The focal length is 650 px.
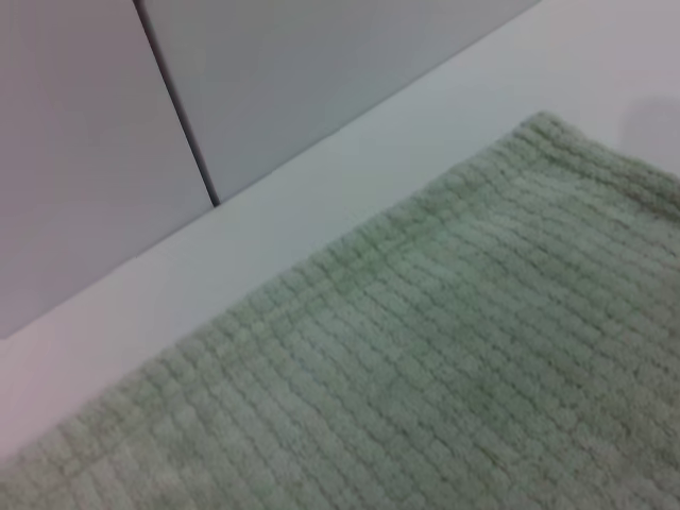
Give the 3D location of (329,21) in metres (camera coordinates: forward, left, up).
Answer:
(0.327, 0.001, 0.119)

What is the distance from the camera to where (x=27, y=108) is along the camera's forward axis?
0.256 metres

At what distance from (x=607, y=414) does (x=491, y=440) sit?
4.2 centimetres

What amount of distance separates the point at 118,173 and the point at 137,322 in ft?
0.226

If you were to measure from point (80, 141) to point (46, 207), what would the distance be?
0.109 feet

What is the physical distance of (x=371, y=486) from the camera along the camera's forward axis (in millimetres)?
227

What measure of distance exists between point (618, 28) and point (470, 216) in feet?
0.612

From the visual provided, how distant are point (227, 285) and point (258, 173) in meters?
0.079

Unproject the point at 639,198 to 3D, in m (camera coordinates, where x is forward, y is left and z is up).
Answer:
(0.300, -0.140, 0.027)

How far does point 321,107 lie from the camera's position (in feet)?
1.174

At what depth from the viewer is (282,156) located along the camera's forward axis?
0.360 m

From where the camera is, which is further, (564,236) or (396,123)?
(396,123)

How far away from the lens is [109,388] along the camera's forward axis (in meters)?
0.267

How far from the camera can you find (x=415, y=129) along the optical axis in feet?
1.196

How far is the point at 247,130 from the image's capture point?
0.333m

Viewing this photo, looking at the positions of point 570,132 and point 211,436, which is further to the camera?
point 570,132

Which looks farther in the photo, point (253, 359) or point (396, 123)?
point (396, 123)

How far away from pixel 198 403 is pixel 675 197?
0.227 m

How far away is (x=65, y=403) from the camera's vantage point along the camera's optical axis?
274 millimetres

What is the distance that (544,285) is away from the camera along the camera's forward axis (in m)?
0.275

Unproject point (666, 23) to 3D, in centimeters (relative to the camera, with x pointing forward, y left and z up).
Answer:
(39.5, -20.2, 14.2)
